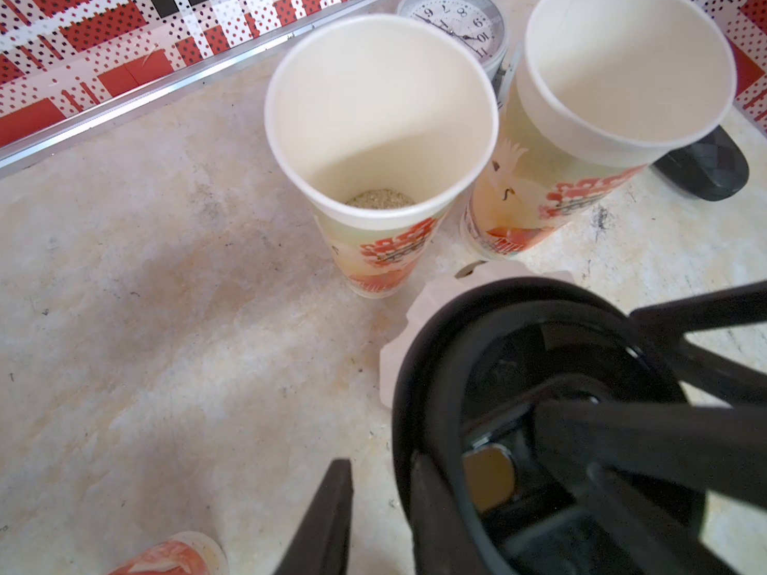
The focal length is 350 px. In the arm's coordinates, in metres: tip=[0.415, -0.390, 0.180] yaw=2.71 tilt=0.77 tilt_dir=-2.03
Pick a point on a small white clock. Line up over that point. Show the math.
Small white clock: at (454, 19)
Spot straight below the gripper: (371, 425)
Gap right in the image ≈ 0.073 m
Gap up in the image ≈ 0.325 m
Image right, in the arm's axes = (cos(yaw), sin(yaw)) = (cos(2.71), sin(2.71)) = (-0.908, 0.418)
Image up, in the arm's axes = (-sin(yaw), cos(yaw)) = (-0.418, -0.908)
Move = gap right × image right + gap up × image up = 0.073 × (-0.908, 0.418) + 0.325 × (-0.418, -0.908) = (-0.202, -0.265) m
New position = tip + move = (0.415, -0.390) + (-0.202, -0.265) = (0.213, -0.655) m
Length of the move = √((-0.202)² + (-0.265)²) = 0.333 m
Lined up already (within 0.02 m)? 0.333 ≥ 0.02, so no
